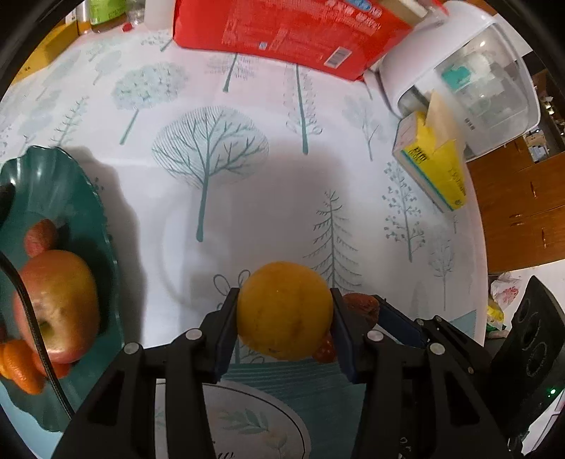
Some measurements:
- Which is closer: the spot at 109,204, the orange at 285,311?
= orange at 285,311
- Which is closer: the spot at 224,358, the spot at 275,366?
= spot at 224,358
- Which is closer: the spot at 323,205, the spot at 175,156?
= spot at 175,156
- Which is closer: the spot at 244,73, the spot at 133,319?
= spot at 133,319
